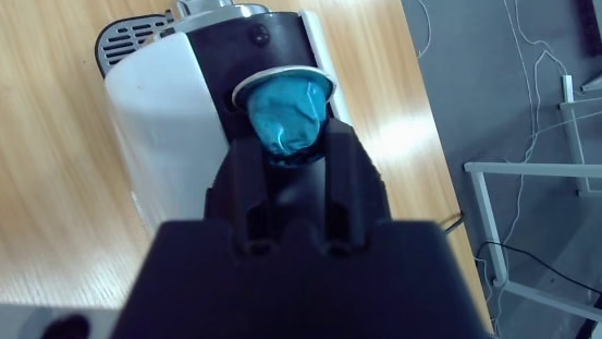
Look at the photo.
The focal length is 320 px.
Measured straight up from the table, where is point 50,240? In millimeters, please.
0
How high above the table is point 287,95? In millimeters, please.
237
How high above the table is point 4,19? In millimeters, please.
0
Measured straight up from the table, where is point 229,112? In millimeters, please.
218
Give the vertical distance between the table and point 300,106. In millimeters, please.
240
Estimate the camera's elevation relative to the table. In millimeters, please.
327
